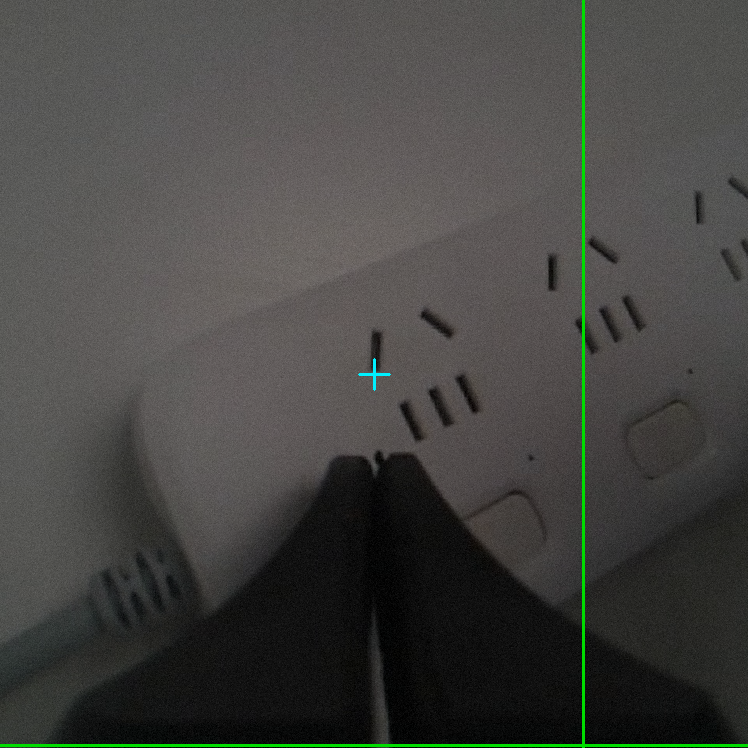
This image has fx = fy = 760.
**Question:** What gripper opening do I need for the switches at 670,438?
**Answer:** 1.2 centimetres

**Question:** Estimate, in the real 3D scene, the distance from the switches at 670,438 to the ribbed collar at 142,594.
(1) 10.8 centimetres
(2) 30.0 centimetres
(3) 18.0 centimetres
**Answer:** 1

